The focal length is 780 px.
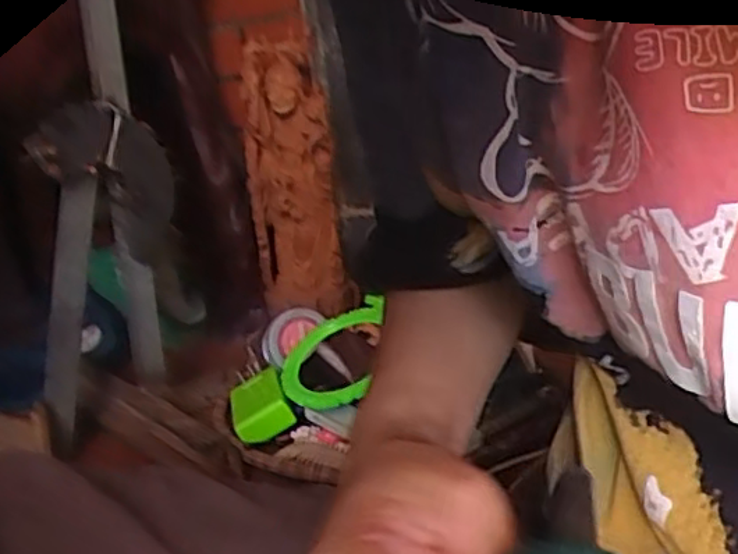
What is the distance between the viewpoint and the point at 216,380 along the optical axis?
0.870 metres

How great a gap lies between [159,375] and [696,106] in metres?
0.699

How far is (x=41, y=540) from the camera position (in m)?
0.331

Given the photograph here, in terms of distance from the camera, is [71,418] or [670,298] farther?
[71,418]

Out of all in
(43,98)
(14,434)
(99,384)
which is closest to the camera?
(43,98)

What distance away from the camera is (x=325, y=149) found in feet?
3.013

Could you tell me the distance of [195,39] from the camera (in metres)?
0.936

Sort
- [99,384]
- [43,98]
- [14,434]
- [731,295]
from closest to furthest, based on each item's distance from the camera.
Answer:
[731,295]
[43,98]
[99,384]
[14,434]

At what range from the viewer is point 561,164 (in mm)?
255

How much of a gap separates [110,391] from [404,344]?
1.898ft

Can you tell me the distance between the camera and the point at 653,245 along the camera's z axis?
224 millimetres

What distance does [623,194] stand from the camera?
0.229m

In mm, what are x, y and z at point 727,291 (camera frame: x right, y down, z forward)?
(96, 4, 209)

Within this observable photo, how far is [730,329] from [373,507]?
11.5 centimetres

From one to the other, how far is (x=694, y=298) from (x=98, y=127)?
60.9 cm

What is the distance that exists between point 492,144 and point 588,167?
0.104ft

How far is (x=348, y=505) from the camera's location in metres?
0.246

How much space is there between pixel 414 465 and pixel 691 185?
119 millimetres

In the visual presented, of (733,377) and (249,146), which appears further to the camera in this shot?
(249,146)

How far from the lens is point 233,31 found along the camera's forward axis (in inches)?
39.15

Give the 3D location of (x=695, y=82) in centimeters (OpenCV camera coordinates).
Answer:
(8.5, -5.0, 20.3)

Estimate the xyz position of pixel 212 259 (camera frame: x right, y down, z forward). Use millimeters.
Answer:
(-203, -23, 1017)
